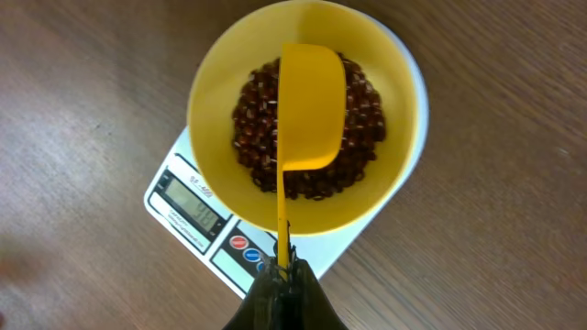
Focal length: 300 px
is the scoop near (310, 109) behind the bowl near (206, 92) depth-wise
a: Yes
b: No
-> b: No
Distance of the spot at pixel (503, 14) from the lens?
a: 10 cm
b: 20 cm
c: 40 cm
-> b: 20 cm
Which is nearer to us in this shot, the spot at pixel (209, 64) or the scale near (183, 206)?
a: the spot at pixel (209, 64)
b: the scale near (183, 206)
-> a: the spot at pixel (209, 64)
